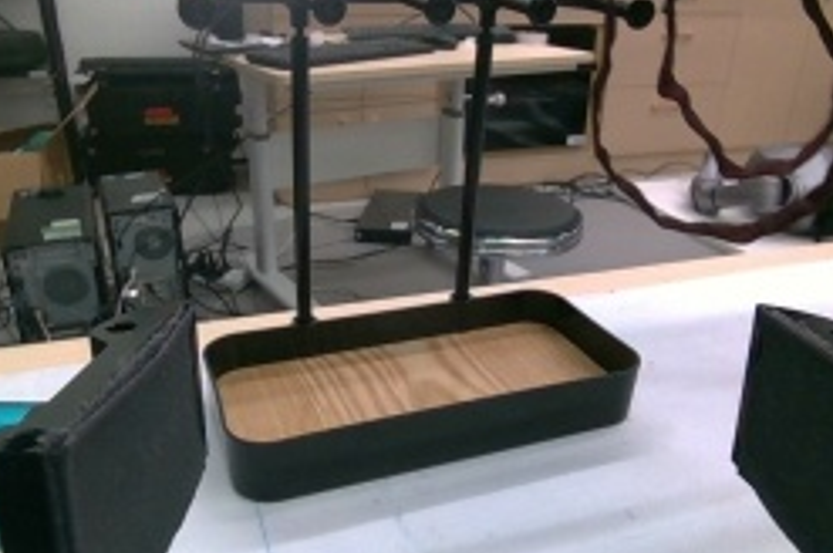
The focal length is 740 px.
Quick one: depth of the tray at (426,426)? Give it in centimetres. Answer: Approximately 32.3 centimetres.
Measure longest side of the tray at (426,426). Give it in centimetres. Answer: Approximately 20.4 centimetres.
